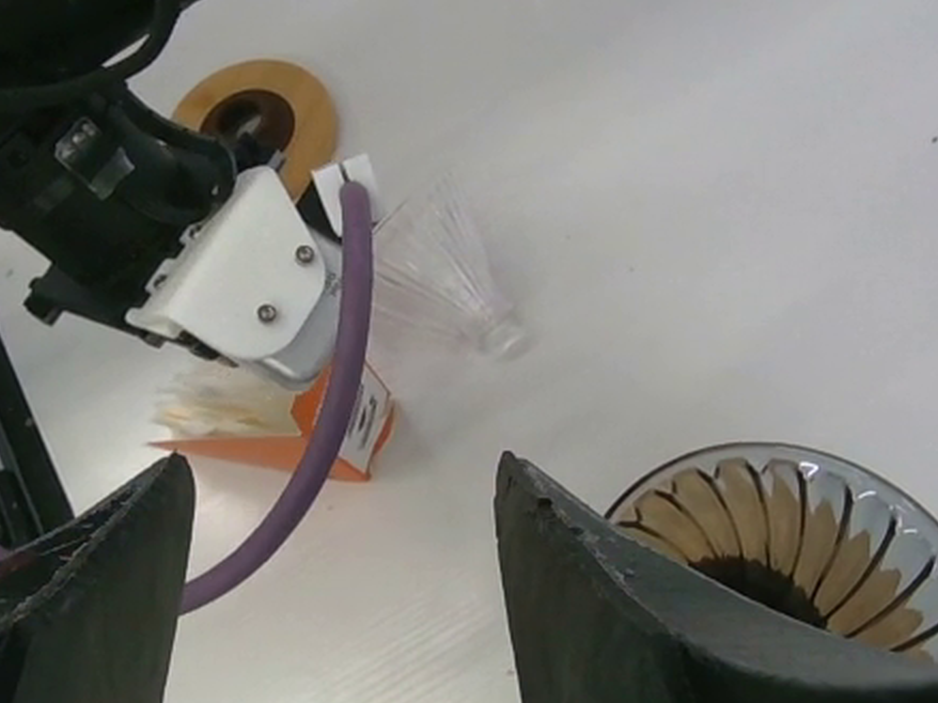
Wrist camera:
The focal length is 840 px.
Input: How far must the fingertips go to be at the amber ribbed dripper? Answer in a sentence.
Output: The distance separating the amber ribbed dripper from the fingertips is 19.1 centimeters.
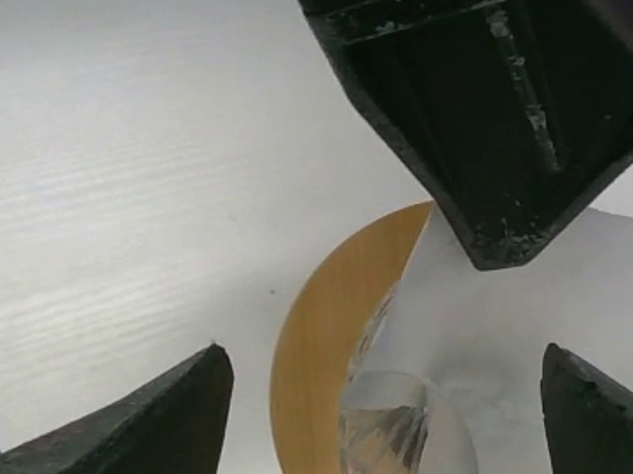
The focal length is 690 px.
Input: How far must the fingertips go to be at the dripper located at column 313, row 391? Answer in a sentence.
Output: The distance separating the dripper located at column 313, row 391 from the fingertips is 5.3 centimeters.
